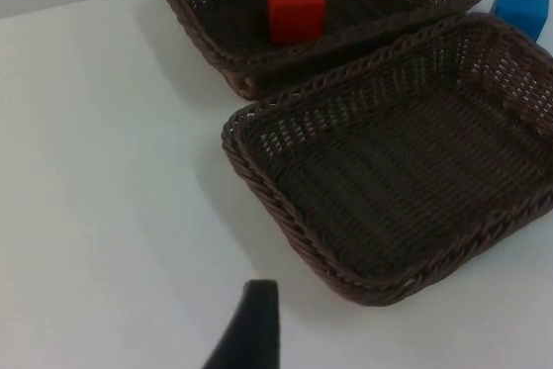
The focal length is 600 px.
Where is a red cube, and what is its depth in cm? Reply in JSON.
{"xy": [296, 5], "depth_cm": 56.6}
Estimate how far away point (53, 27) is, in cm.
65.0
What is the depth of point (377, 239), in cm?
46.3
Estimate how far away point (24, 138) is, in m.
0.547
